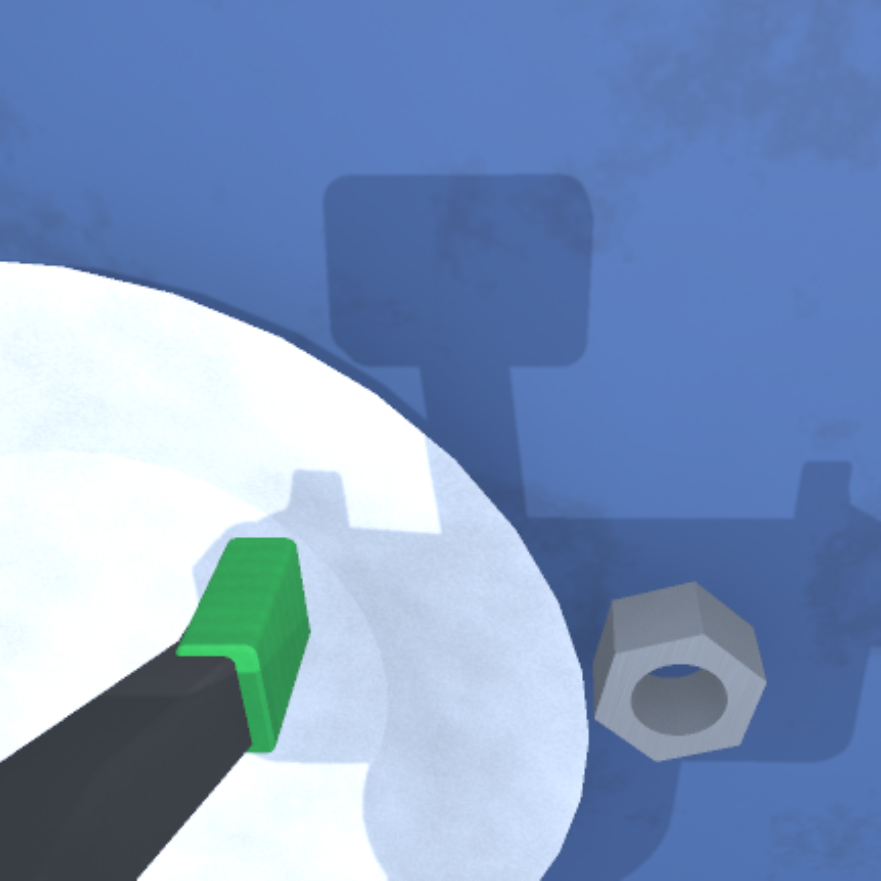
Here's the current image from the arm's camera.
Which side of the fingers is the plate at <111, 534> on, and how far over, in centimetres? My estimate is 10.1 cm left.
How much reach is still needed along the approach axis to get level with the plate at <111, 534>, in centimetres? Looks like 6.0 cm.
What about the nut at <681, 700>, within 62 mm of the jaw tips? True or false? false
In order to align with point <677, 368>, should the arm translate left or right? My answer: right.
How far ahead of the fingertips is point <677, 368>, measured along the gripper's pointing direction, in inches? 2.4 in forward.
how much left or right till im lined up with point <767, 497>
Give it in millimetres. 36 mm right to line up with point <767, 497>.
